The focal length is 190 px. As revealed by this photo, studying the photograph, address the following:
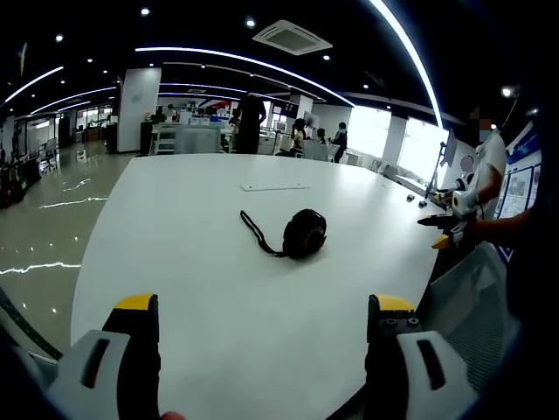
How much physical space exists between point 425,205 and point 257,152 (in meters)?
3.03

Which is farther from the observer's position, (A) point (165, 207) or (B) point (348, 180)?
(B) point (348, 180)

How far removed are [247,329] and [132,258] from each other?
22.7cm

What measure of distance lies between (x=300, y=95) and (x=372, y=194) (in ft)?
24.19

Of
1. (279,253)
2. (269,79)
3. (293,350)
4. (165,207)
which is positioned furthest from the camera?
(269,79)

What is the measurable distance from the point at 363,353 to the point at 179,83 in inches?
282.28

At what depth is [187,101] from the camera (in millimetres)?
5333

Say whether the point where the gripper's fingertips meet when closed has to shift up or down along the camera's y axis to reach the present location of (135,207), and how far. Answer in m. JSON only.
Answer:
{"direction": "up", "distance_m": 0.077}

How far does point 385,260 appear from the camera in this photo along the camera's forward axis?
0.38m

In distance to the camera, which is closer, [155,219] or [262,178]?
[155,219]

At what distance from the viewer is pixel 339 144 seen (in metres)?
4.24

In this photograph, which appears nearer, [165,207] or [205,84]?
[165,207]

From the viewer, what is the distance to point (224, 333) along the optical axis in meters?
0.19

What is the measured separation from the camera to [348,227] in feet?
1.67

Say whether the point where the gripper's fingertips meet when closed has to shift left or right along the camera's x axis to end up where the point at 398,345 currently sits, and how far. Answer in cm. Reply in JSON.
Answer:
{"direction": "right", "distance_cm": 4.9}

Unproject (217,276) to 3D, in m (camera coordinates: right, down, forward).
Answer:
(-0.083, 0.097, 0.269)

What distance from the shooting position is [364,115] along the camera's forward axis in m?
5.21

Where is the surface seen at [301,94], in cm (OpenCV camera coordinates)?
(126.6, -498.0, 645.9)

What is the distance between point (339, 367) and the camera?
0.16 metres

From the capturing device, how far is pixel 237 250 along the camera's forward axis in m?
0.34

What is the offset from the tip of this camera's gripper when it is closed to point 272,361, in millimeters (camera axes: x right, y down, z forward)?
(-3, 111, 49)

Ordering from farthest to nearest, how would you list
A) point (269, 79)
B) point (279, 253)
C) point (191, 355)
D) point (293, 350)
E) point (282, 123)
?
1. point (269, 79)
2. point (282, 123)
3. point (279, 253)
4. point (293, 350)
5. point (191, 355)

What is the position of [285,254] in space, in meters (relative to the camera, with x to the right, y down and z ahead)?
(0.026, 0.074, 0.345)

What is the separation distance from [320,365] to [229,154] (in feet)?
3.85

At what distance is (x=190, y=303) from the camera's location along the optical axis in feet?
0.70

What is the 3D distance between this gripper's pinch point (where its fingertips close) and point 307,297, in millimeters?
172

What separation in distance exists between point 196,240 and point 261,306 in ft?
0.60
